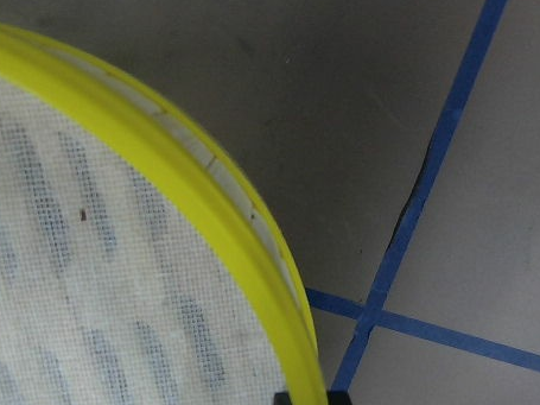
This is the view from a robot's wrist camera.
**Question:** How far into the scene is the point at (50, 215), counting from the camera, in inches? Format: JSON
**Answer:** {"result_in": 5.9}

**Question:** How far is the point at (116, 369) from me, looking through this camera, in inches? Format: JSON
**Answer:** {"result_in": 6.3}

**Question:** distance the point at (116, 369) and the point at (310, 254)
Measure in inches. Format: JSON
**Answer:** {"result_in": 5.9}

